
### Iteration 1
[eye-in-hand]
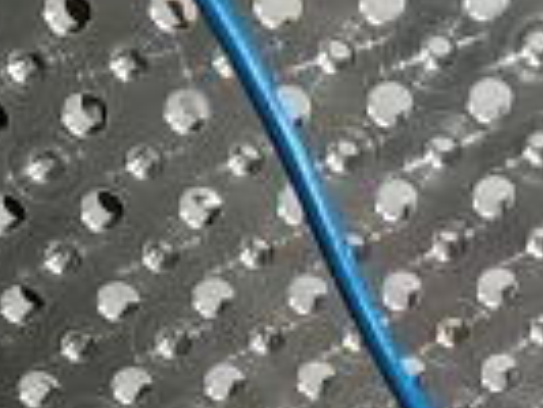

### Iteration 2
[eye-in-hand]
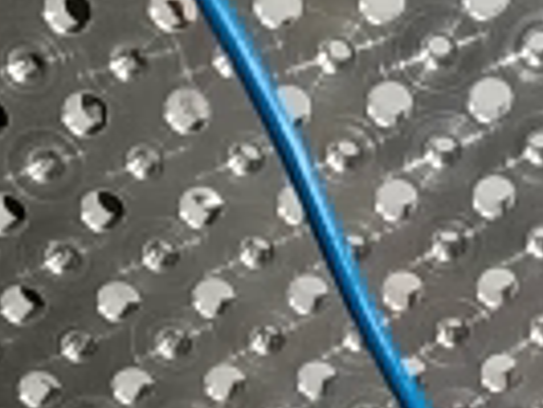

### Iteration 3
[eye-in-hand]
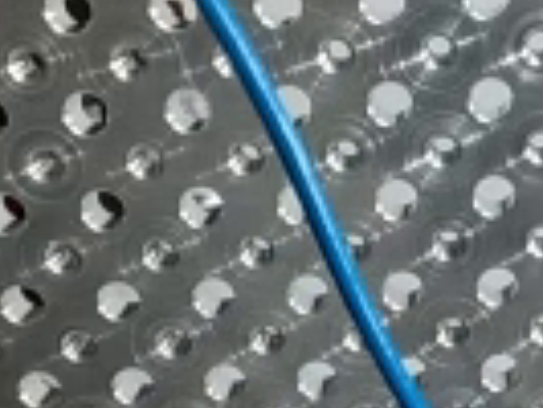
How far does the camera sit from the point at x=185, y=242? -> 26.9 centimeters
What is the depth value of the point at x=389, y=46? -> 25.4 centimeters
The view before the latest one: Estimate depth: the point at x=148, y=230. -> 27.0 centimeters
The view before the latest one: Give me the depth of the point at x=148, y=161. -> 26.7 centimeters
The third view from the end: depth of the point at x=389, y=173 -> 26.2 centimeters
